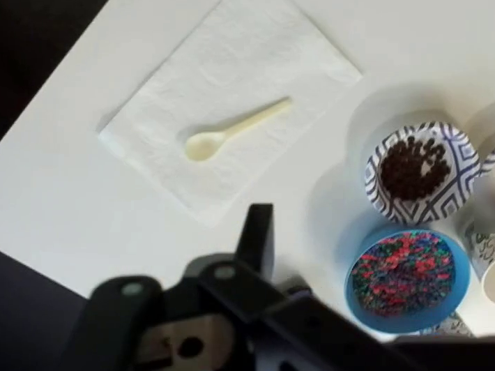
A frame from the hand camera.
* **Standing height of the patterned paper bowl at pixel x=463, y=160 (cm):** 5.3
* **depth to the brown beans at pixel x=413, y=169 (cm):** 66.7
